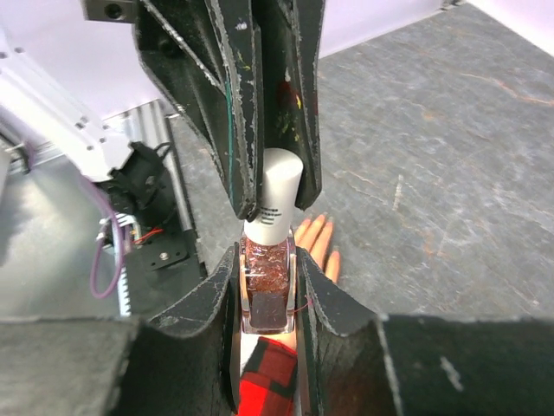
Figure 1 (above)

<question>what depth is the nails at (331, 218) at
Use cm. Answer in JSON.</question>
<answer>{"value_cm": 51.2}</answer>
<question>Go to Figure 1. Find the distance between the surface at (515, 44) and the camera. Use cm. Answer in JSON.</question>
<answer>{"value_cm": 64.3}</answer>
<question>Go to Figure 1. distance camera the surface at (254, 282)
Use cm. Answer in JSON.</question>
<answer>{"value_cm": 11.6}</answer>
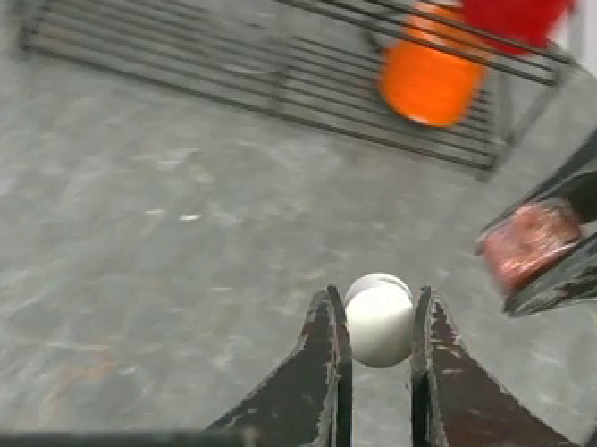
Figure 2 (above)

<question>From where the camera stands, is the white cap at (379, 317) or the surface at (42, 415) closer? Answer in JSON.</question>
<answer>{"value": "white cap at (379, 317)"}</answer>
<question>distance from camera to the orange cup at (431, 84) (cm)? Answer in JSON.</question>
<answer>{"value_cm": 62.5}</answer>
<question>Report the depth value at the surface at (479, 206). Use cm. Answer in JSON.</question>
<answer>{"value_cm": 64.6}</answer>
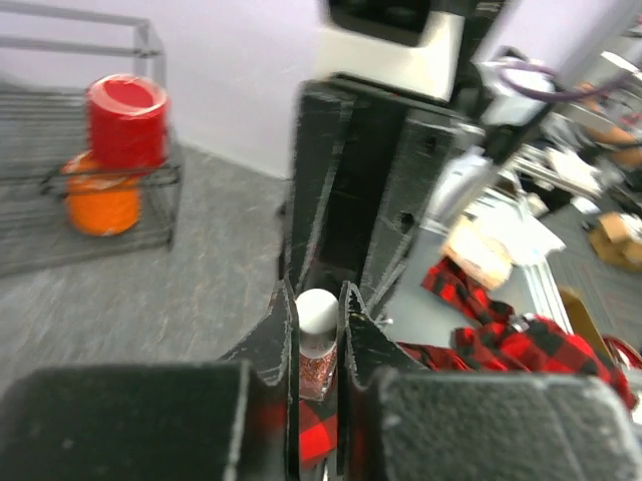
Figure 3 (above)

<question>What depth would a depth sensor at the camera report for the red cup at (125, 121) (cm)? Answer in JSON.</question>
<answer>{"value_cm": 42.3}</answer>
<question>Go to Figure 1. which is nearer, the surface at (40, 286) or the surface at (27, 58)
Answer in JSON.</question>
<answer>{"value": "surface at (27, 58)"}</answer>
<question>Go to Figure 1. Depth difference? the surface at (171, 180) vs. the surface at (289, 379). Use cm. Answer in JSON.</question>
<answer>{"value_cm": 23.4}</answer>
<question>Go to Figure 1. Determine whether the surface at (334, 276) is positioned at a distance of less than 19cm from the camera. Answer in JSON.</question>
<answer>{"value": false}</answer>
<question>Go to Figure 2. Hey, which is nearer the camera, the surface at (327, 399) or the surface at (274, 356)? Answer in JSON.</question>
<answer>{"value": "surface at (327, 399)"}</answer>
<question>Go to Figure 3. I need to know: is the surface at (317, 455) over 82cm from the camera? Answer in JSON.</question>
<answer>{"value": false}</answer>
